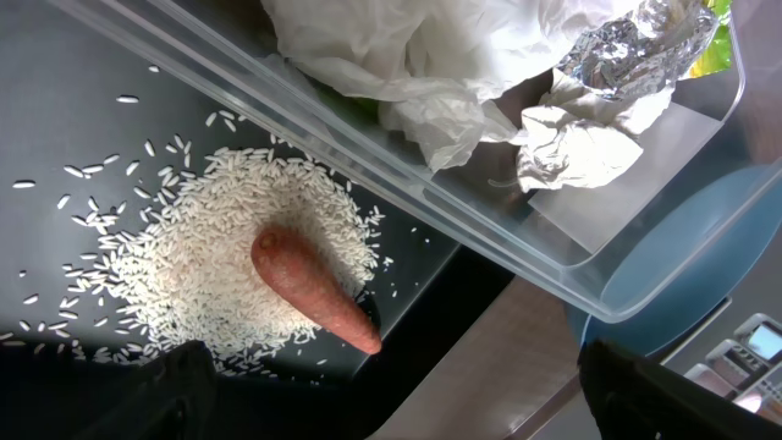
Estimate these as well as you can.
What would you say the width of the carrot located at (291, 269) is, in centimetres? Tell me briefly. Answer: Width-wise, the carrot located at (291, 269) comes in at 2.3 centimetres.
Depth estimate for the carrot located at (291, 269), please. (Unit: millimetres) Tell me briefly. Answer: Relative to the camera, the carrot located at (291, 269) sits at a depth of 181 millimetres.
